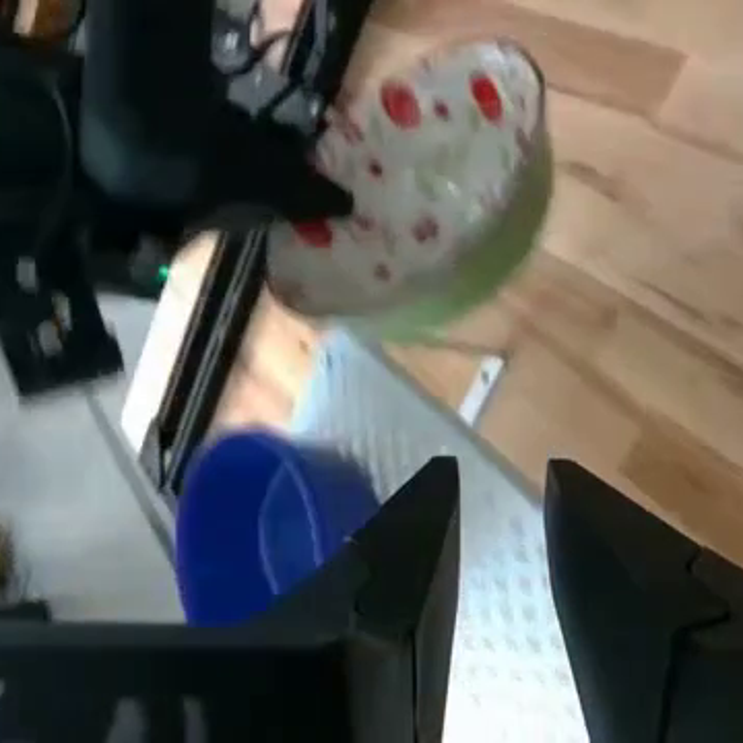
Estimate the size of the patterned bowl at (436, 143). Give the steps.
Real size: about 11.0 cm
Edge pixels: (356, 322), (505, 41)
Size in the image = sqrt((505 - 356)^2 + (322 - 41)^2) = 318 px
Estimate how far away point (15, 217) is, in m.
0.215
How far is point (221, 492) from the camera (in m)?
0.345
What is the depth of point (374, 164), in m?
0.280
